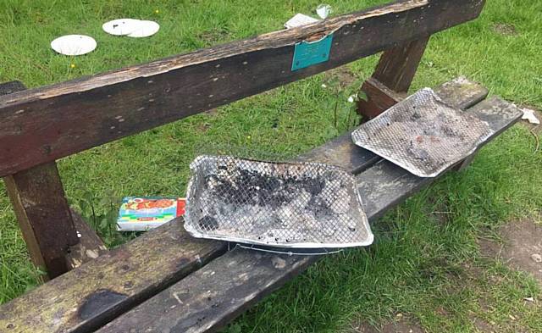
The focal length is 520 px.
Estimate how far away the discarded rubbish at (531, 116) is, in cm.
350.8
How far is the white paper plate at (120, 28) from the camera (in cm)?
382.4
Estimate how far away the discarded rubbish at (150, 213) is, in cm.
232.0
